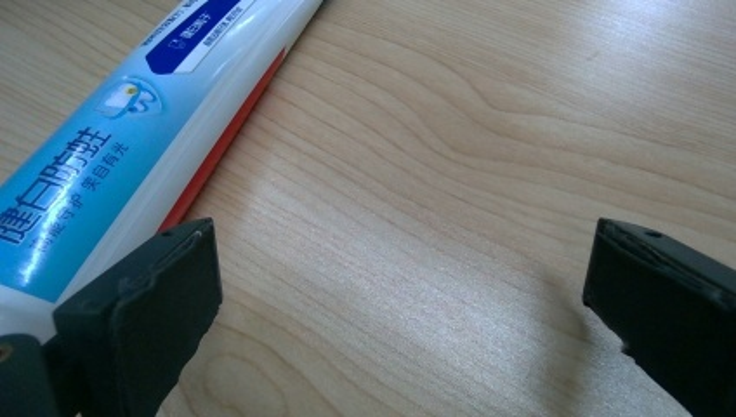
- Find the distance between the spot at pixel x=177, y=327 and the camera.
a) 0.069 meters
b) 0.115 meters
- a
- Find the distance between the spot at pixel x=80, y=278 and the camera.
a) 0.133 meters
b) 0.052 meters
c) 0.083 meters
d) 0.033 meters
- c
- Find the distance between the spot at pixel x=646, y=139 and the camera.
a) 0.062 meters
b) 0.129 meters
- b
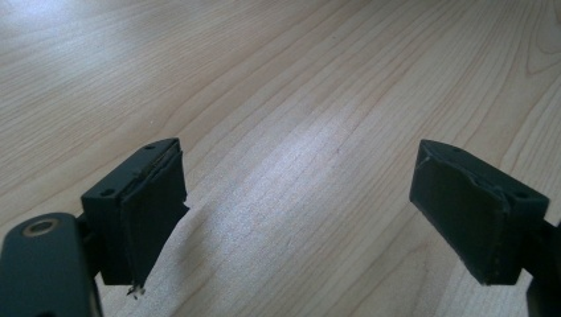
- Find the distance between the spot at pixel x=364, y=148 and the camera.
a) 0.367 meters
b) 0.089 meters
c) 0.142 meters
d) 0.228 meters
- c
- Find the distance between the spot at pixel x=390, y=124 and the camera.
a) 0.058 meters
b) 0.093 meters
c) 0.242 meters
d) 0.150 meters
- d
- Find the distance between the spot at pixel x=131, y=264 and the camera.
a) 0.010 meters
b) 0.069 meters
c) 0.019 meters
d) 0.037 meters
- b
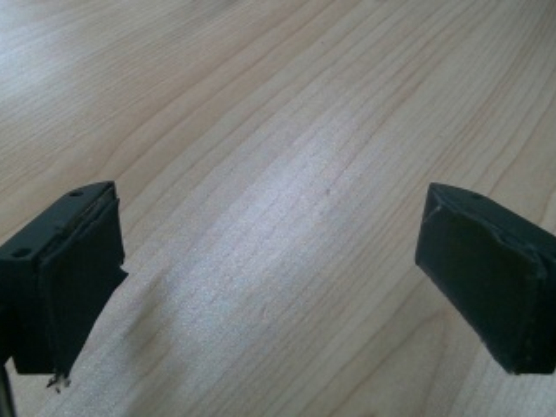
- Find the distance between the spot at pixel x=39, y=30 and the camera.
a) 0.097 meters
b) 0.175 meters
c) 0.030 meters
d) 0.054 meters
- b
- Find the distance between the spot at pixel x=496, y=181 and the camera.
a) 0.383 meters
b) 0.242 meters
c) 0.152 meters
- c
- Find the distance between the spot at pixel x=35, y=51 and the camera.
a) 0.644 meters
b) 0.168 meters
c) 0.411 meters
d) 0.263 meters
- b
